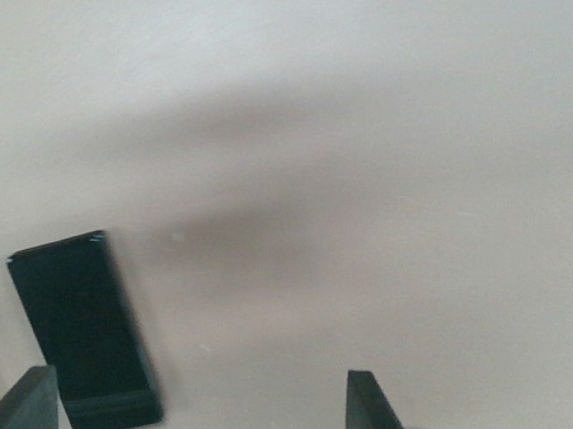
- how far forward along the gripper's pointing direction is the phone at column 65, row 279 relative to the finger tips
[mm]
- 187 mm
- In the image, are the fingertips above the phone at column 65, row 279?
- No
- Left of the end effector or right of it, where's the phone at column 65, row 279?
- Left
